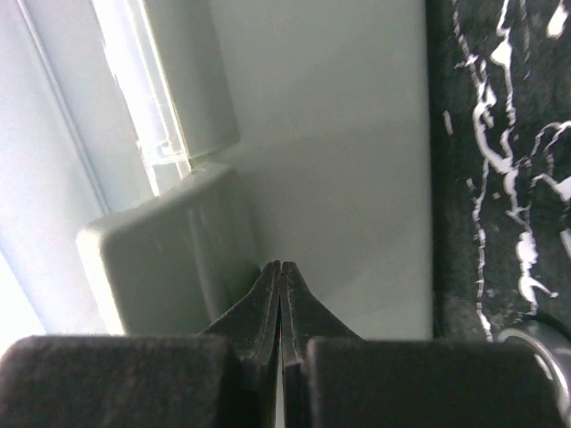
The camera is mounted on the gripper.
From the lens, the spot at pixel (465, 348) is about 3.3 cm away.
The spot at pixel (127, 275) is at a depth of 10.1 cm.
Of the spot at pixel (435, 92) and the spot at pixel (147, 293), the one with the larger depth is the spot at pixel (435, 92).
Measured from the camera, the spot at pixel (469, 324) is 19.3 cm away.
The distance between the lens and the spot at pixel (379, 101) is 15.5 cm.
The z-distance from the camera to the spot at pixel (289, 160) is 14.6 cm.
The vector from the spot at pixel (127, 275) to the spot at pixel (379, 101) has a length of 11.3 cm.
